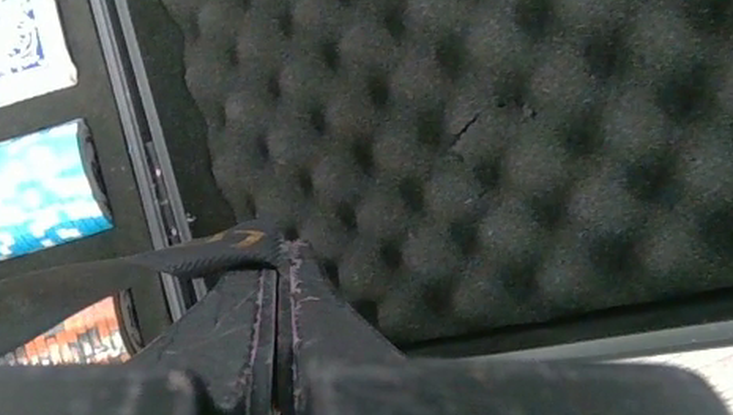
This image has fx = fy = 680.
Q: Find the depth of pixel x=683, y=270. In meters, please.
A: Approximately 0.156 m.
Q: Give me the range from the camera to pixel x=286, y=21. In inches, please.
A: Approximately 8.4 in.
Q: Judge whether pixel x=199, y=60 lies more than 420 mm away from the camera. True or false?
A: False.
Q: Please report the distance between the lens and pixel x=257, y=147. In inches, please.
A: Approximately 8.8 in.
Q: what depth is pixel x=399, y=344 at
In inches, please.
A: Approximately 8.0 in.
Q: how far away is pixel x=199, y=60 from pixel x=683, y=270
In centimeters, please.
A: Approximately 16.1 cm.
